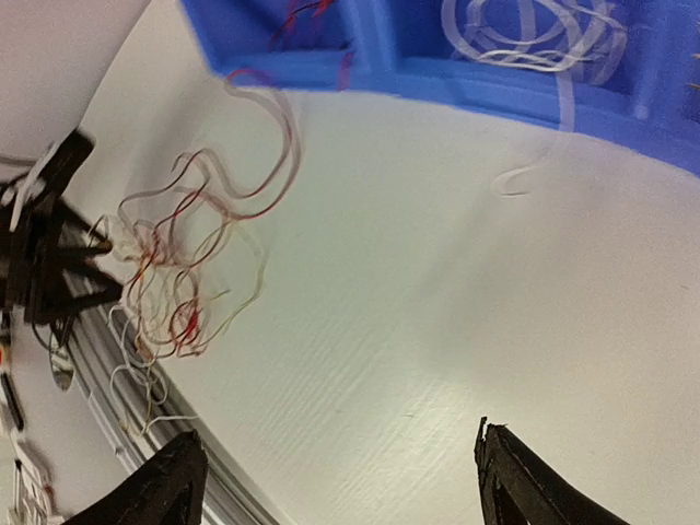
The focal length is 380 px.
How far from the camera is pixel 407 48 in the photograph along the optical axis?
7.60 inches

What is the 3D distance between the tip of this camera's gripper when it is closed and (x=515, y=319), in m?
0.154

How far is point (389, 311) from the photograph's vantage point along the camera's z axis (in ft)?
0.792

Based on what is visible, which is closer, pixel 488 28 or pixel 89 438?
pixel 488 28

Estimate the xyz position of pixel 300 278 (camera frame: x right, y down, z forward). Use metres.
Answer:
(-0.031, 0.011, 0.273)

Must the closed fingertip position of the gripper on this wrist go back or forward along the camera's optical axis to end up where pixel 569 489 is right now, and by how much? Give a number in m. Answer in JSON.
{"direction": "back", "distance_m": 0.036}

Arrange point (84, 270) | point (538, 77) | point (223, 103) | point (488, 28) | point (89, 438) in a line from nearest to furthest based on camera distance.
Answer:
point (538, 77), point (488, 28), point (84, 270), point (223, 103), point (89, 438)

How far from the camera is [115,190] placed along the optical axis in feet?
1.329

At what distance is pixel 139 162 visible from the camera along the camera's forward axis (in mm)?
385

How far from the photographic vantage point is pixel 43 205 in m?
0.233

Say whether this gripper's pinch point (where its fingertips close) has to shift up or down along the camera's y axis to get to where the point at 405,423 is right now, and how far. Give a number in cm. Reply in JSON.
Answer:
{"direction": "down", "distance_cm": 5.3}

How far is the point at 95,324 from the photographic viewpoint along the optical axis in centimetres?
38.9

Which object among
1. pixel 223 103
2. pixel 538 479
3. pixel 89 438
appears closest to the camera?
pixel 538 479

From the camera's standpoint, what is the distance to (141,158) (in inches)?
15.15

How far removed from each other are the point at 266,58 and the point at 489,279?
21.2cm

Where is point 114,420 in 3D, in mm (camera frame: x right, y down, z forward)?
(-263, 181, 353)

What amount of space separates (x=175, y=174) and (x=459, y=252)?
0.935ft

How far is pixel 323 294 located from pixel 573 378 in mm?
175

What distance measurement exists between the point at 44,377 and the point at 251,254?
0.485 m

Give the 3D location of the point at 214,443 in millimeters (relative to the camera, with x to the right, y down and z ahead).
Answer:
(-115, 162, 298)

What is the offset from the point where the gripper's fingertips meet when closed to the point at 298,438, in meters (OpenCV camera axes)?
(-0.033, 0.080, 0.169)

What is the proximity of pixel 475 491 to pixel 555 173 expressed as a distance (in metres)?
0.208

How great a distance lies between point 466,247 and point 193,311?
0.239m

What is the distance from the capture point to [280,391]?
272mm

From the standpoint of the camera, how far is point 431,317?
22.9 centimetres

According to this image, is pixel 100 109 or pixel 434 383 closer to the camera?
pixel 434 383
